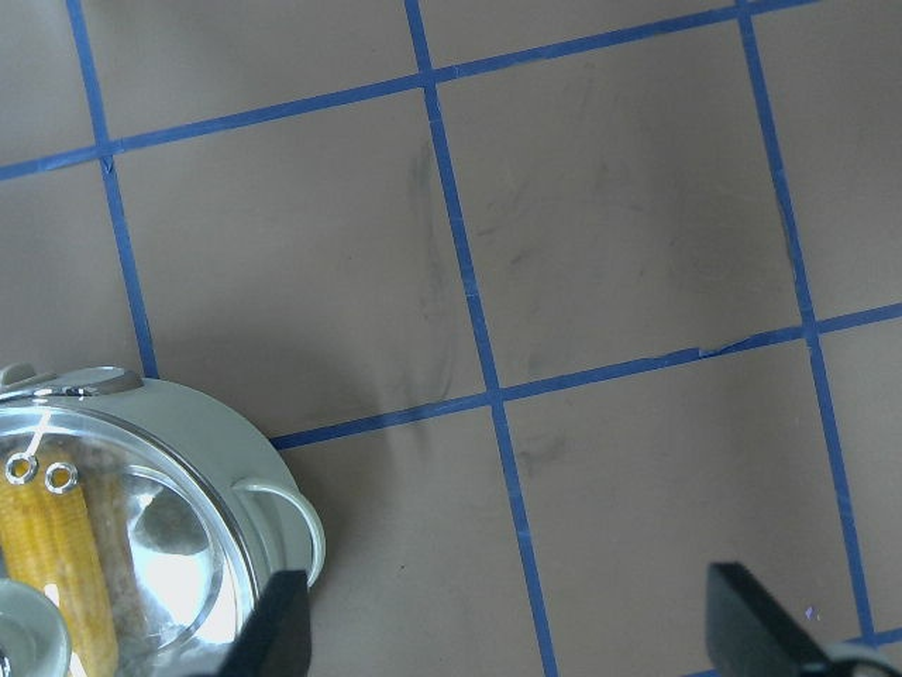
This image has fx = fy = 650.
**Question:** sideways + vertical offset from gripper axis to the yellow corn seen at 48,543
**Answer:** The alignment correction needed for the yellow corn seen at 48,543 in the gripper's own frame is 26.7 centimeters to the left and 9.2 centimeters down.

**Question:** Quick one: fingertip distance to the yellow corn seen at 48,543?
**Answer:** The yellow corn seen at 48,543 lies roughly 37.1 centimeters from the fingertips.

